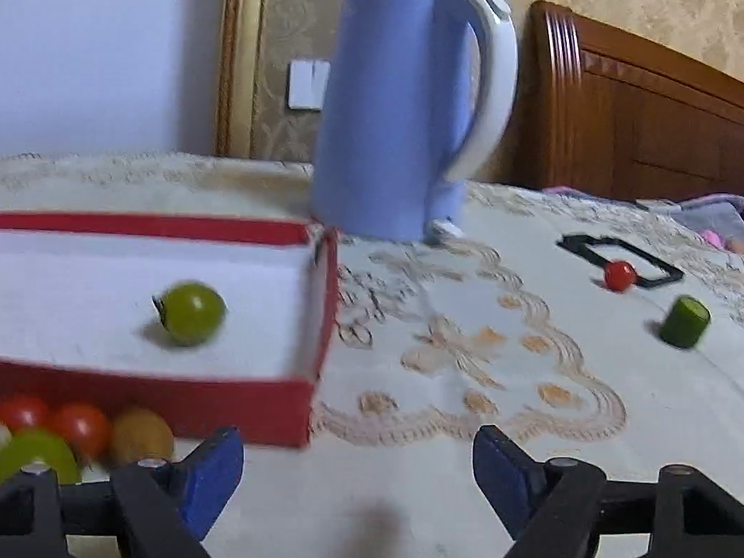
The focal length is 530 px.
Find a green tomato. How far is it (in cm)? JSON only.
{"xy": [193, 311], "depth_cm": 26.3}
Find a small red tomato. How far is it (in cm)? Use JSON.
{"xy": [79, 423], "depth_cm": 18.0}
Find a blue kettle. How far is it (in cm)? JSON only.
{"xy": [402, 139], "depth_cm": 42.6}
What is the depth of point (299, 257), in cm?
36.9
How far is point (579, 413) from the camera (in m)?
0.253
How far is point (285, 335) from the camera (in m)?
0.295
